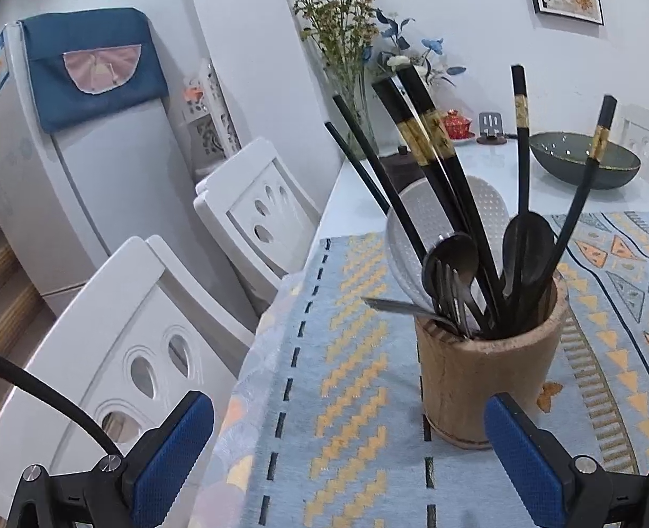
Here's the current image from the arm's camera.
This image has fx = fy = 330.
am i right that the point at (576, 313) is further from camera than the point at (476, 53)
no

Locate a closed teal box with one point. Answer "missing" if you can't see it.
missing

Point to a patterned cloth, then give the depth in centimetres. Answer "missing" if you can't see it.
(360, 474), 19.8 cm

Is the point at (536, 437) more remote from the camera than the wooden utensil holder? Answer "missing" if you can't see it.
no

